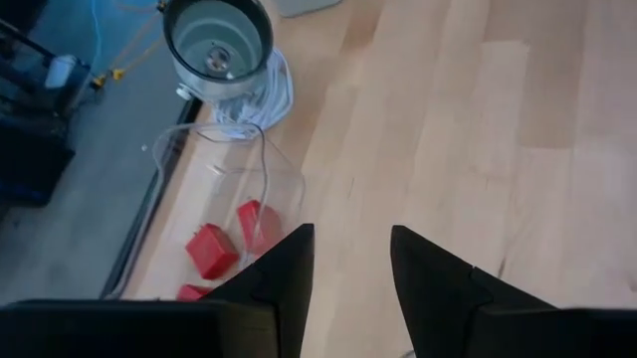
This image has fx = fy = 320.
Input: Tool tip moves 50 centimetres along its heading. Still short of the red block at (211,250) afterwards?
Output: No
Input: Looking at the gripper, is the red block at (211,250) off to its left or its right?
Output: Left
